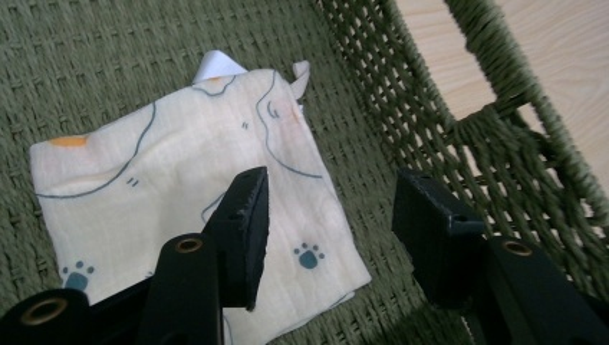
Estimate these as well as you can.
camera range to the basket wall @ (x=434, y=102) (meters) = 0.174
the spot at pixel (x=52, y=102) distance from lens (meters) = 0.179
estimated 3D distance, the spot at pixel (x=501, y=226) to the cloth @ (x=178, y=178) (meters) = 0.177
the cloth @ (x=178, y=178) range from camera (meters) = 0.174
